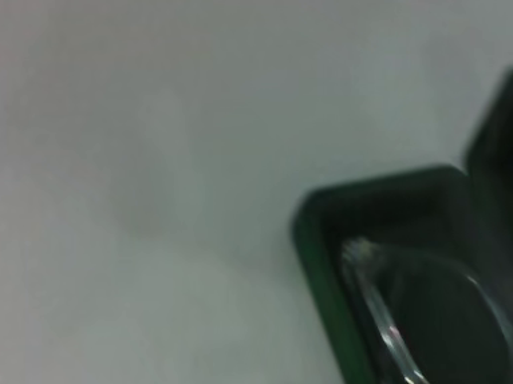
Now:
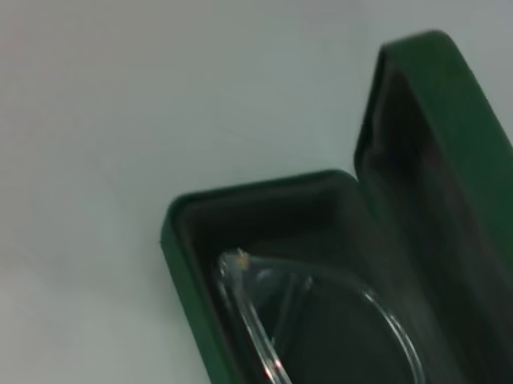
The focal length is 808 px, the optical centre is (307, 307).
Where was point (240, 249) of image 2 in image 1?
[362, 237]
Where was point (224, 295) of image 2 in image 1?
[345, 274]
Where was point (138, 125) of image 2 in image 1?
[269, 122]
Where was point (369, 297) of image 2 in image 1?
[472, 280]
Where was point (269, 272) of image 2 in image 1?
[386, 256]
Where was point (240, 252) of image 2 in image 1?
[362, 239]
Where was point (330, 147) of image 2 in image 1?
[434, 140]
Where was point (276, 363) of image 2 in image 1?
[395, 336]
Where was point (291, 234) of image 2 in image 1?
[402, 221]
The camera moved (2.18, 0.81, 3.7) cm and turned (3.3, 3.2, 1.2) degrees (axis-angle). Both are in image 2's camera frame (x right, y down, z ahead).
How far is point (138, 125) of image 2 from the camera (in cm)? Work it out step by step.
Match in image 1: (269, 122)
Lens distortion: small
Without the rotation = (269, 122) rotated by (-3.3, -3.2, -1.2) degrees = (221, 171)
Parallax in x = 221 - 138 = 83 px
Pixels from centre = 221 - 307 = -86 px
Depth = (focal length × move right - pixels from centre × move ahead) / parallax = (808 × 2.18 - (-86) × 3.7) / 83 = (1761.44 - (-318.2)) / 83 = 2079.64 / 83 = 25.1 cm
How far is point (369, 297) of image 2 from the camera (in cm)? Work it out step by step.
Match in image 1: (472, 280)
Lens distortion: small
Without the rotation = (472, 280) rotated by (-3.3, -3.2, -1.2) degrees = (425, 324)
Parallax in x = 425 - 369 = 56 px
Pixels from centre = 425 - 307 = 118 px
Depth = (focal length × move right - pixels from centre × move ahead) / parallax = (808 × 2.18 - 118 × 3.7) / 56 = (1761.44 - 436.6) / 56 = 1324.84 / 56 = 23.7 cm
